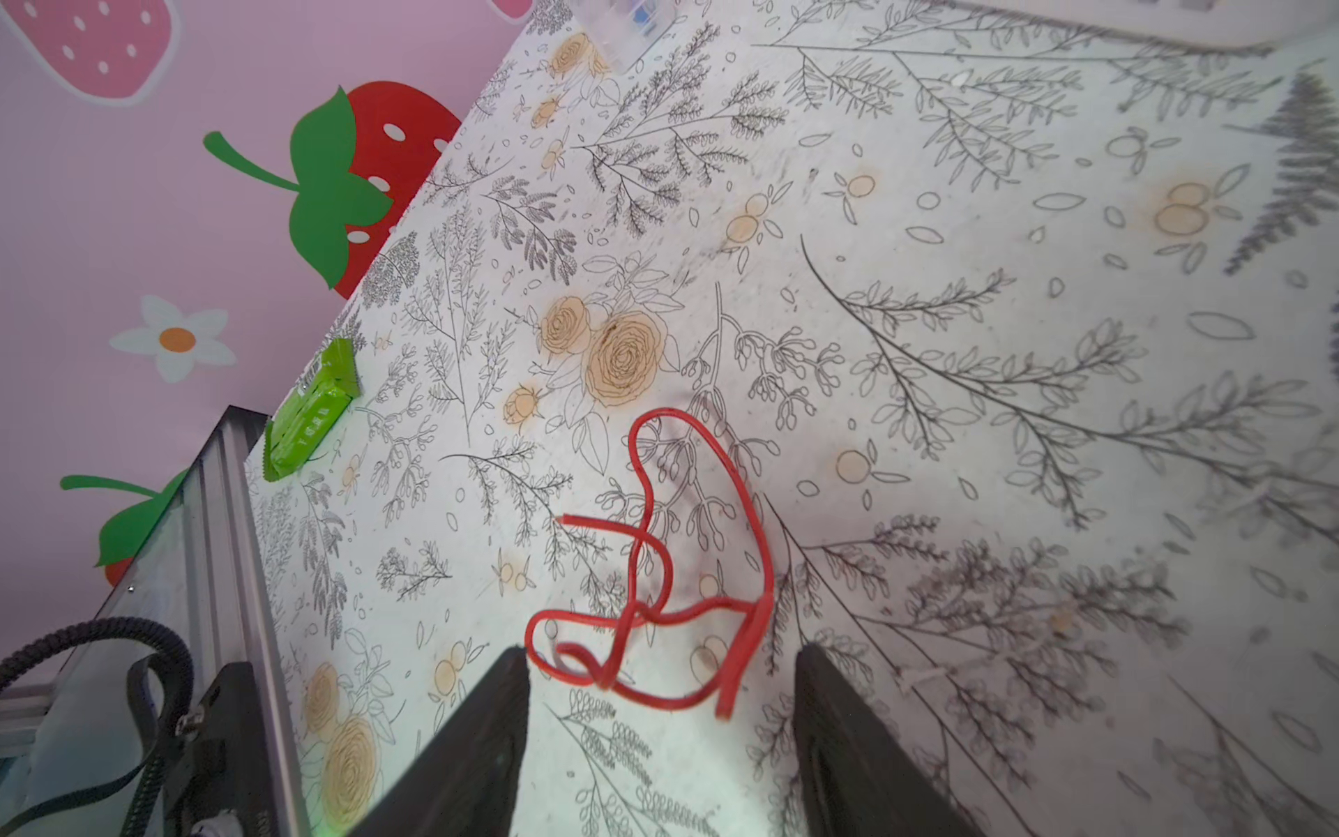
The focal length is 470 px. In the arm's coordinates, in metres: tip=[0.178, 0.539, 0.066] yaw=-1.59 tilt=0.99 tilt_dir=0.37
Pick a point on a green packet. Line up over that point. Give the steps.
Green packet: pixel (311, 405)
Spot straight below the gripper: (742, 661)
Error right in the image ≈ -0.255 m
Error up in the image ≈ 0.125 m
Image right, in the arm's axes = (cos(yaw), sin(yaw)) = (cos(-1.59), sin(-1.59)) = (-0.019, -1.000)
Image up, in the arm's axes = (-sin(yaw), cos(yaw)) = (1.000, -0.019)
Move = error right · image right + error up · image up = -0.255 · (-0.019, -1.000) + 0.125 · (1.000, -0.019) = (0.130, 0.253) m
Target = tip + move = (0.178, 0.539) + (0.130, 0.253) = (0.308, 0.792) m
Length of the move = √(0.130² + 0.253²) = 0.284 m
Already lined up (within 0.02 m)? 0.284 ≥ 0.02, so no
